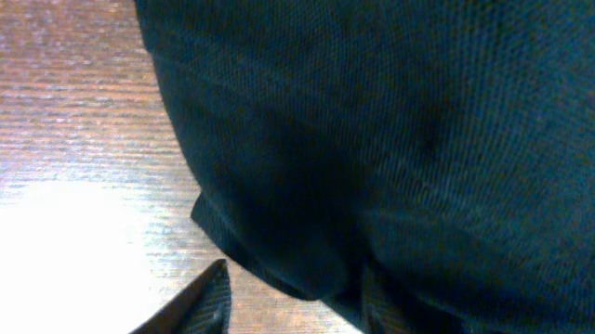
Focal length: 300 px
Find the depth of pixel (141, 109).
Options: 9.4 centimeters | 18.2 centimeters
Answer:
9.4 centimeters
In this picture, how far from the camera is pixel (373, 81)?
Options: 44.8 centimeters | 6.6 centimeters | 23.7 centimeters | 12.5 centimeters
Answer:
6.6 centimeters
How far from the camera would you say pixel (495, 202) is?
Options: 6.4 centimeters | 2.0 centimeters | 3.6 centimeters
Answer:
6.4 centimeters
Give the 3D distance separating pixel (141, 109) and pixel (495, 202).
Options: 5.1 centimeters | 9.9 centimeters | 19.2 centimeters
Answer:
9.9 centimeters
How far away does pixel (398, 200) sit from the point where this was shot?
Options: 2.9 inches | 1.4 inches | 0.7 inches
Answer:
2.9 inches
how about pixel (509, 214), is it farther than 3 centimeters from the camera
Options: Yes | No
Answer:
Yes
